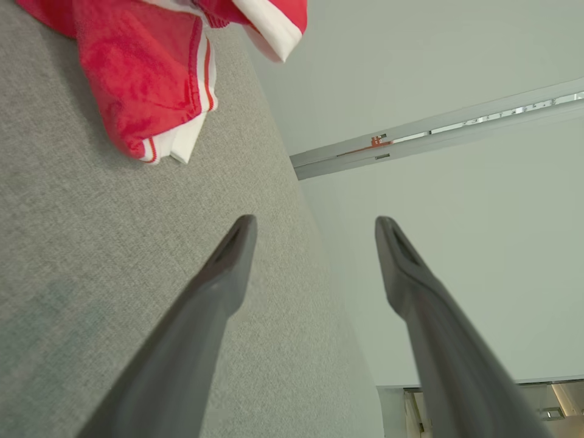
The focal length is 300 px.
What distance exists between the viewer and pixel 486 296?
0.846m

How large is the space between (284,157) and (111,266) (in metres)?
0.289

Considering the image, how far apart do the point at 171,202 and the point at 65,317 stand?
0.278ft

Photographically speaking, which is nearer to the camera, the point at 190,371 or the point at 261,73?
the point at 190,371

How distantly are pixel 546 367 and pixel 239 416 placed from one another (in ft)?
3.947

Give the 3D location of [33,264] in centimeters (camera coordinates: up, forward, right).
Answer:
(-1.9, 12.2, -10.5)

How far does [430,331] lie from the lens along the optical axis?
68 mm

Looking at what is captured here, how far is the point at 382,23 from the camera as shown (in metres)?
0.570

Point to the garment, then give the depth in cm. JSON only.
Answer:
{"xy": [141, 79], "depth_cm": 15.2}

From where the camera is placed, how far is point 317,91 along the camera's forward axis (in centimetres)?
66.5

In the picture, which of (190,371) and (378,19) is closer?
(190,371)

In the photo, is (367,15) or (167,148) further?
(367,15)

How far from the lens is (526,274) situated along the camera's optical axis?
0.782 meters

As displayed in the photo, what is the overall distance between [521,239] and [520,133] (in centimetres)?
28.7

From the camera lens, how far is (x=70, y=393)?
127 millimetres

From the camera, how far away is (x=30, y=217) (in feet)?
0.404

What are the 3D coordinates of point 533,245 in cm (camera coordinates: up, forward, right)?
(-7.0, 73.7, 63.3)

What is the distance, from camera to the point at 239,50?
1.143ft
